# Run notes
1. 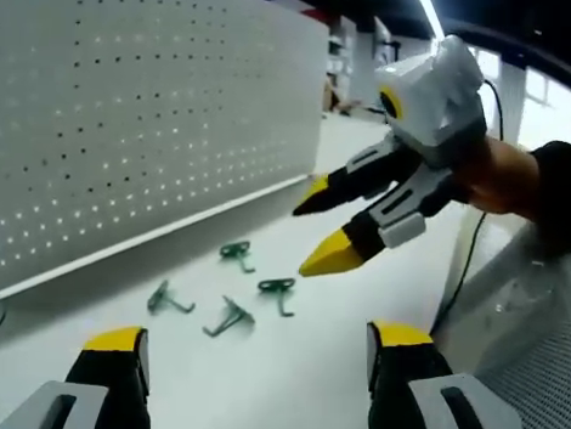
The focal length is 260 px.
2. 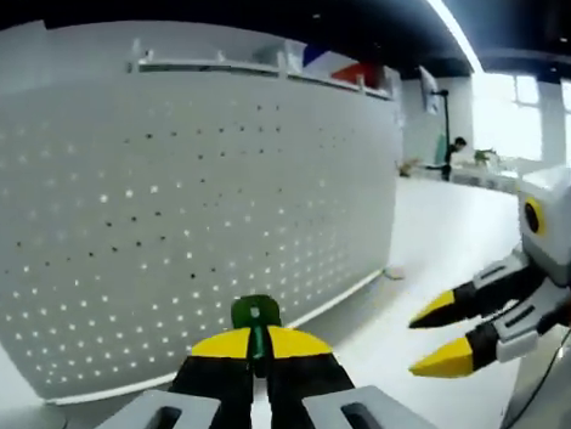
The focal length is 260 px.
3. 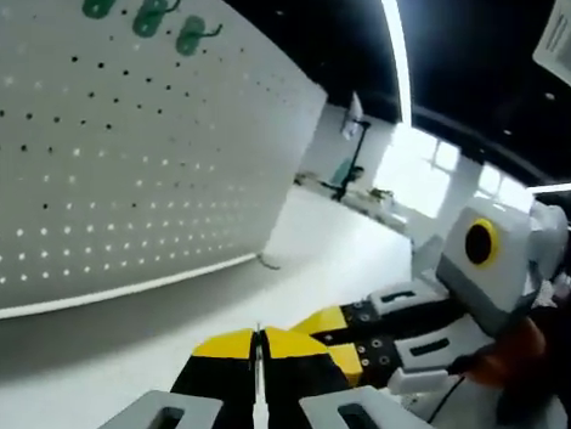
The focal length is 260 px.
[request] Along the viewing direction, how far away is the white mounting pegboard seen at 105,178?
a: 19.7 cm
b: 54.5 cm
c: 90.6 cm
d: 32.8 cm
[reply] a
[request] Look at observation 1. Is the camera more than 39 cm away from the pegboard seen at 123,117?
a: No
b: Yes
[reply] a
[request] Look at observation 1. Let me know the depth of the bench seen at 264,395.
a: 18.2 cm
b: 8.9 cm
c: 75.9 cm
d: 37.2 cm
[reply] a
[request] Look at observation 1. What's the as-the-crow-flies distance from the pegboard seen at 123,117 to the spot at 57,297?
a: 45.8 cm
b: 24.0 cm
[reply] b
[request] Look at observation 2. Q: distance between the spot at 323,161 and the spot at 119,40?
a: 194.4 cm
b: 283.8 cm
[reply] b
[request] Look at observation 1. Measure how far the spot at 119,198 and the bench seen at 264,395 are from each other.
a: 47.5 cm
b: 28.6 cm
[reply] b
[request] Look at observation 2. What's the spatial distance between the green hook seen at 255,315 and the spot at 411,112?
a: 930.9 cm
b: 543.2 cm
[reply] b
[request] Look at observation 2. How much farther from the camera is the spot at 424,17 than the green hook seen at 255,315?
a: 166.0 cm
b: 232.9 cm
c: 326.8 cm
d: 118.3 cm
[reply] b
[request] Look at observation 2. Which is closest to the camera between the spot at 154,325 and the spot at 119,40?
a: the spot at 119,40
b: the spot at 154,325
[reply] b
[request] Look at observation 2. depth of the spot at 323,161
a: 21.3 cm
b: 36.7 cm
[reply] b
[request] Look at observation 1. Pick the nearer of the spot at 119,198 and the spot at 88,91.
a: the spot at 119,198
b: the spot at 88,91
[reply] b
